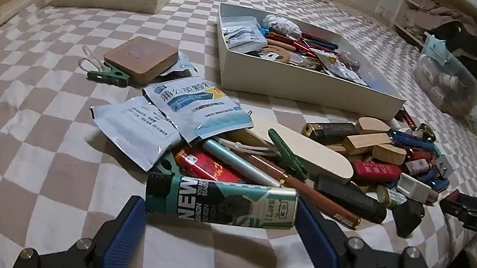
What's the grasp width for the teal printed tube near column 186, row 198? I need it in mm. It's about 21 mm across.
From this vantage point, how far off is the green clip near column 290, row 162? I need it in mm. Depth: 171 mm.
